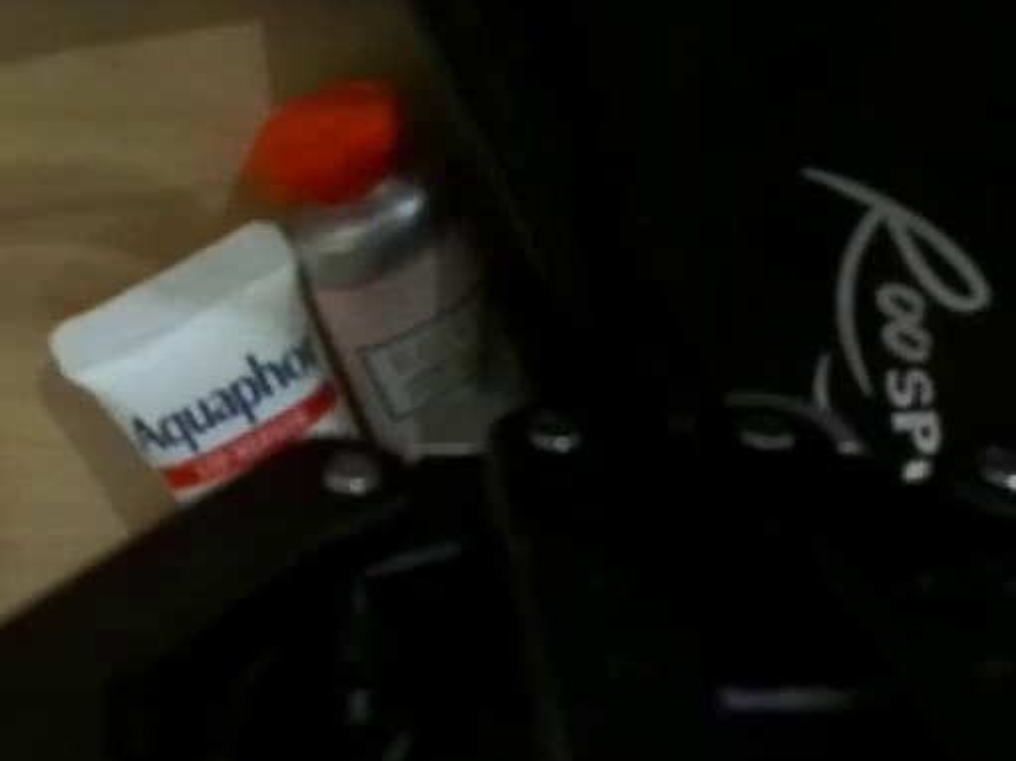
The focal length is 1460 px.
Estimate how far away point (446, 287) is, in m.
0.17
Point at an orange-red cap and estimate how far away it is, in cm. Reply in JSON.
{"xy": [323, 155], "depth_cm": 16.5}
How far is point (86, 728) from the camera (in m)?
0.09
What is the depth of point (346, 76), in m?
0.17
